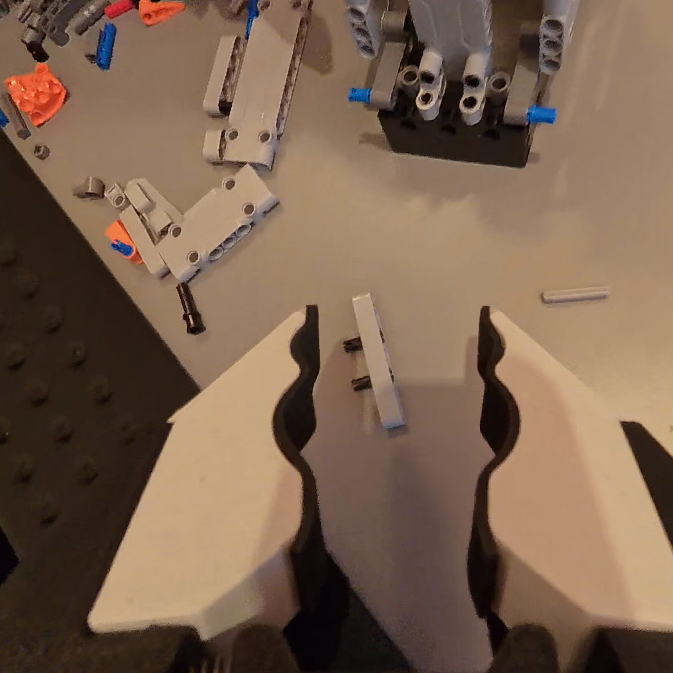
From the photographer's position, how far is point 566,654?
0.198 ft

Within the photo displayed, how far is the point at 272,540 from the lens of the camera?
0.071 meters

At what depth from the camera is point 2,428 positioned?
238mm

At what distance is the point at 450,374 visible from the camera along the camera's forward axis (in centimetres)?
19.4

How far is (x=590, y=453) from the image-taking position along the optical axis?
3.14 inches

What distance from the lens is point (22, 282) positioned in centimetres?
25.2

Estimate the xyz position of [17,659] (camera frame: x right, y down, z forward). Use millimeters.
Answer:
(-34, 36, 61)

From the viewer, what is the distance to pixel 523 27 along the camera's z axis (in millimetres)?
170

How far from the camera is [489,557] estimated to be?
0.227 feet

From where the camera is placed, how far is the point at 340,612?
18.0 cm
